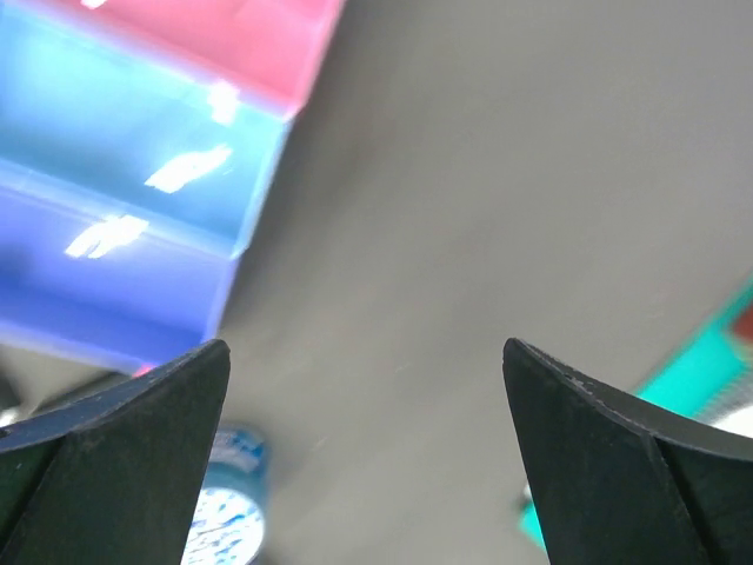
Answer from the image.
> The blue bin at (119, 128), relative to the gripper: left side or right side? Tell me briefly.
I'd say left.
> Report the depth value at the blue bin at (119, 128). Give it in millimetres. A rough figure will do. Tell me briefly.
Estimated at 270 millimeters.
